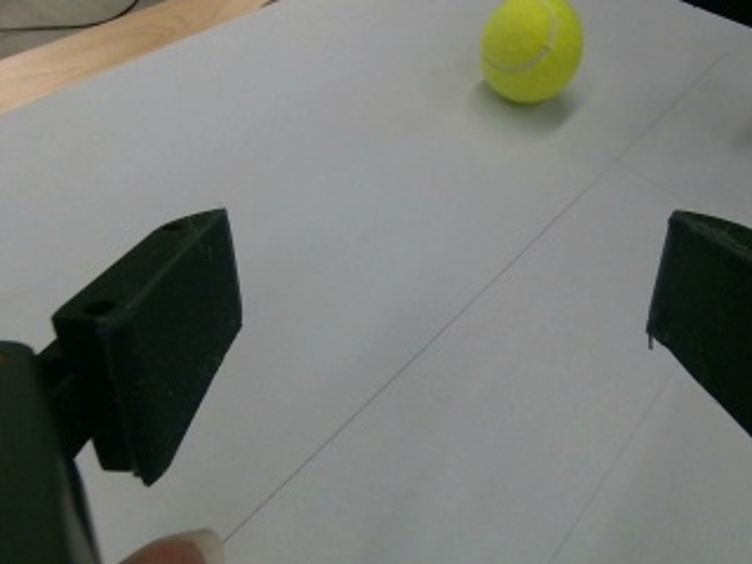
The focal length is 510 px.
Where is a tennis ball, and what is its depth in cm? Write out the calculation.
Pixel: (532, 31)
Edges: (482, 51), (581, 51)
Span in the image = 581 - 482 = 99 px
Real span ≈ 6.1 cm
Distance = focal length × real span / span in the image = 510 × 6.1 / 99 = 31.4 cm
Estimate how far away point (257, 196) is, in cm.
28.3
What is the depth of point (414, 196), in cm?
29.2
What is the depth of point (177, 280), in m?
0.079
